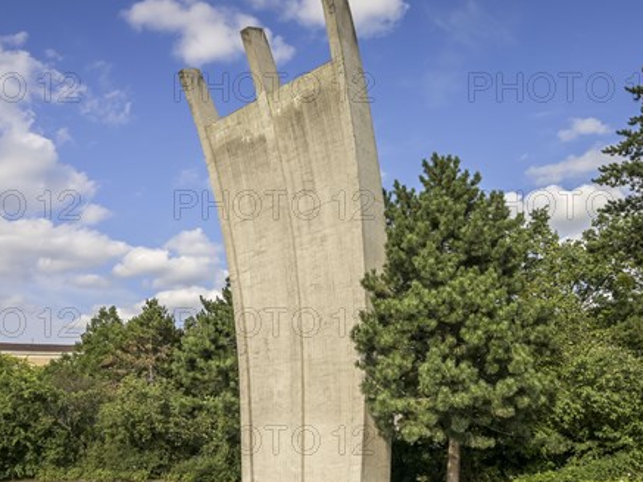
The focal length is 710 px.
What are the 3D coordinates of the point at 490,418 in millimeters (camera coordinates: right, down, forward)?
(3492, 3659, 14621)

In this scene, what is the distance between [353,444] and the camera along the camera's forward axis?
15008 millimetres

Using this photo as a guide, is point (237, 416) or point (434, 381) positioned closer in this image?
point (434, 381)

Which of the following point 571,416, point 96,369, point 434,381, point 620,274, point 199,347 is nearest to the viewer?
point 434,381

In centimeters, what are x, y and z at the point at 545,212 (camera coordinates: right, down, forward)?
(982, -126, 3119)

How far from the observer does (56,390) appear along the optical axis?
25.0m

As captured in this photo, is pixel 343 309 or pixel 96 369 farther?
pixel 96 369

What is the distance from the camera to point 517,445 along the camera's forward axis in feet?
56.7

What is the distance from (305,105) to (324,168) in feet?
5.05

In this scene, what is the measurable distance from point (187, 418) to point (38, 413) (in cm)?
557

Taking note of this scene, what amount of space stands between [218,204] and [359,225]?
4.71m

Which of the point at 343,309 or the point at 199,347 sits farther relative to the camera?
the point at 199,347

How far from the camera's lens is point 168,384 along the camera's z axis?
87.8ft

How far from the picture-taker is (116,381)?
34126 millimetres

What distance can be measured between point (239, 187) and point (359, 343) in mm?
5458

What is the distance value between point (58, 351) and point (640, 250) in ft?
214

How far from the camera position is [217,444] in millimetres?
22225

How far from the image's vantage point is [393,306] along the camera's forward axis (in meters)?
14.5

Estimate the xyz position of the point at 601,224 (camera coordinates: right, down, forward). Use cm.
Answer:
(1038, -63, 2639)

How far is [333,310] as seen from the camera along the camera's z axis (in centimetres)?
1582

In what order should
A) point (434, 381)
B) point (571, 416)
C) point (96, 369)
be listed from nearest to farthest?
point (434, 381)
point (571, 416)
point (96, 369)

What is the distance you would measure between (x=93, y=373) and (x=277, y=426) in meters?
21.8

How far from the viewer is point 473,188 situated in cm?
1693
